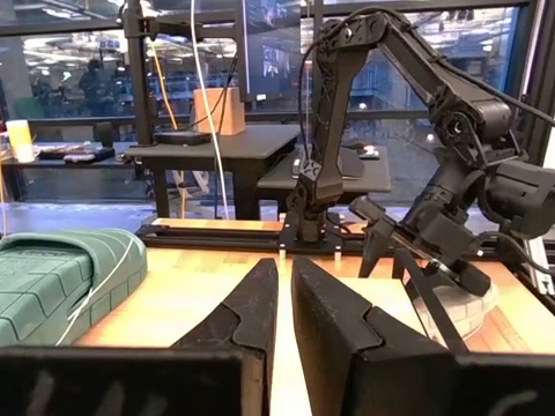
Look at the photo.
From where the camera stands, is pixel (342, 290) or pixel (485, 267) closer?
pixel (342, 290)
Pixel (540, 42) or pixel (140, 86): which one is nearer the camera?
pixel (540, 42)
Looking at this photo, what's the depth of pixel (204, 265) (cm)?
73.3 centimetres
Can you tell how far pixel (335, 235) is from the camera (cm)?
80.0 centimetres
What's the camera's distance to pixel (538, 61) (cm)?
65.8 centimetres
